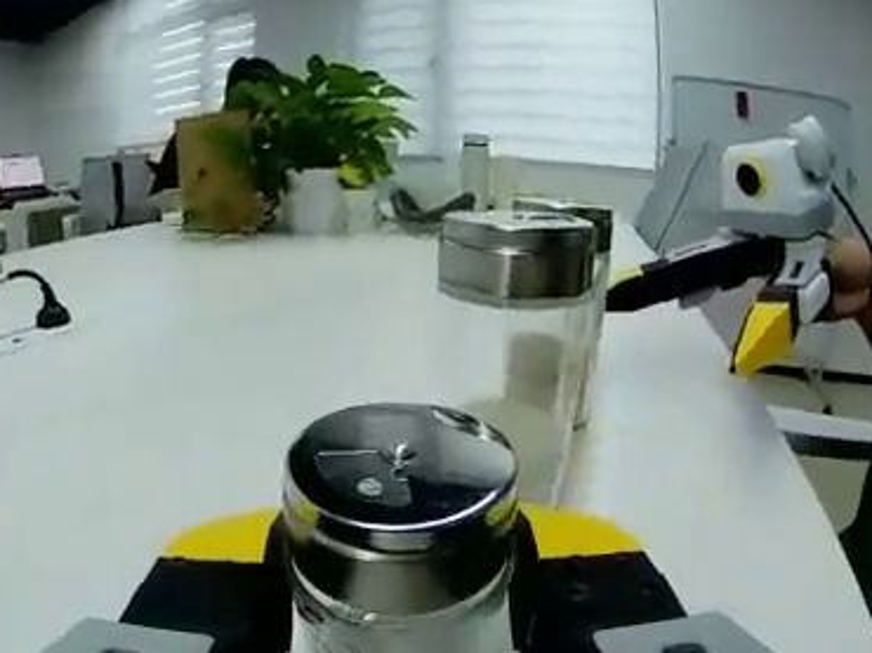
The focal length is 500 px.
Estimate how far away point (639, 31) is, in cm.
193.1
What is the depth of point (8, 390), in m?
0.257
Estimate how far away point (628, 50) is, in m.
1.984
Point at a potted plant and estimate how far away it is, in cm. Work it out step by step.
Position in the image: (328, 123)
Opposite edges: (252, 170), (401, 115)
Apparent span = sqrt((401 - 252)**2 + (170 - 115)**2) = 159 px
Physical span ~ 31.2 cm
Distance = focal length * physical span / apparent span = 500 * 31.2 / 159 = 98.1 cm
